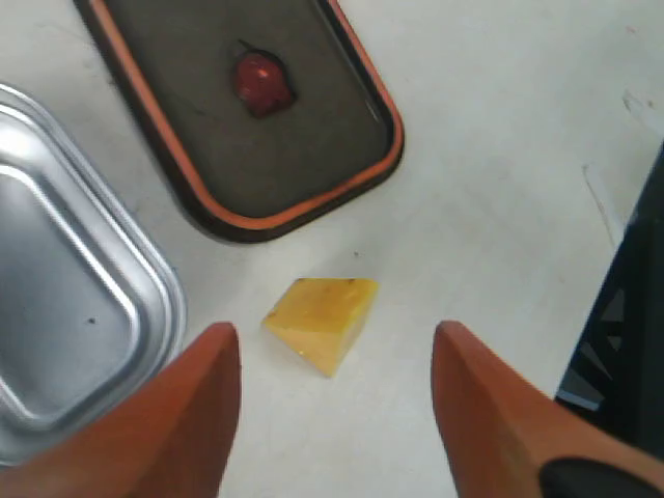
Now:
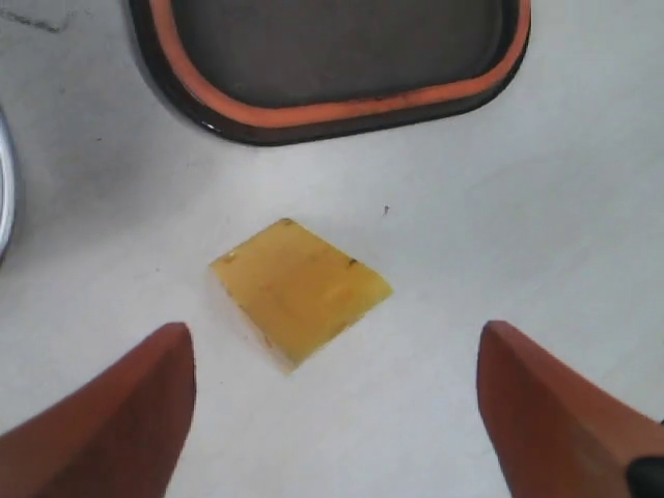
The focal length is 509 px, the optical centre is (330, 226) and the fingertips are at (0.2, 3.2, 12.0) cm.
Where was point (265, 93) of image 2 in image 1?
[265, 208]
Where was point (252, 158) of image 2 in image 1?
[266, 249]
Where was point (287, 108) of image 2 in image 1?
[280, 212]
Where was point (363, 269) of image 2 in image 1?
[360, 280]
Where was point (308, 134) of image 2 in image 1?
[295, 224]
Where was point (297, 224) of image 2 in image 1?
[307, 278]
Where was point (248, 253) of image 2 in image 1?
[284, 305]
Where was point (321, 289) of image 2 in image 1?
[338, 300]
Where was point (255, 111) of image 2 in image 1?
[263, 220]
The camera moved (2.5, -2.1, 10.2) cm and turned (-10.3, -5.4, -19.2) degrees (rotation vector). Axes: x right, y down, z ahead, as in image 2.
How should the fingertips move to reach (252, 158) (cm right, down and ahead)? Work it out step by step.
Same point in image 1: (266, 249)
Lens distortion: small
With the camera's turn undone = (266, 249) rotated by (10.3, 5.4, 19.2) degrees = (324, 144)
Shift in x = 324 - 252 = 72 px
Pixels from centre = 324 - 330 = -6 px
Depth = (focal length * move right - pixels from centre * move ahead) / shift = (509 * 2.5 - (-6) * 10.2) / 72 = (1272.5 - (-61.2)) / 72 = 1333.7 / 72 = 18.5 cm
Right of the camera = (x - centre x) * depth / focal length = (252 - 330) * 18.5 / 509 = -2.8 cm
Down from the camera = (y - centre y) * depth / focal length = (158 - 226) * 18.5 / 509 = -2.5 cm
From the fingertips = (right, down, depth) - fingertips = (-2.8, -2.5, 18.5) - (0.2, 3.2, 12.0) = (-3.0, -5.7, 6.5) cm
Between the fingers? no
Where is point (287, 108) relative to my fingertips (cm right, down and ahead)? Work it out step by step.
Same point in image 1: (280, 212)
Lens distortion: small
With the camera's turn undone = (280, 212) rotated by (10.3, 5.4, 19.2) degrees = (350, 113)
Shift in x = 350 - 287 = 63 px
Pixels from centre = 350 - 330 = 20 px
Depth = (focal length * move right - pixels from centre * move ahead) / shift = (509 * 2.5 - 20 * 10.2) / 63 = (1272.5 - 204) / 63 = 1068.5 / 63 = 17.0 cm
Right of the camera = (x - centre x) * depth / focal length = (287 - 330) * 17.0 / 509 = -1.4 cm
Down from the camera = (y - centre y) * depth / focal length = (108 - 226) * 17.0 / 509 = -3.9 cm
From the fingertips = (right, down, depth) - fingertips = (-1.4, -3.9, 17.0) - (0.2, 3.2, 12.0) = (-1.6, -7.1, 5.0) cm
Between the fingers? no
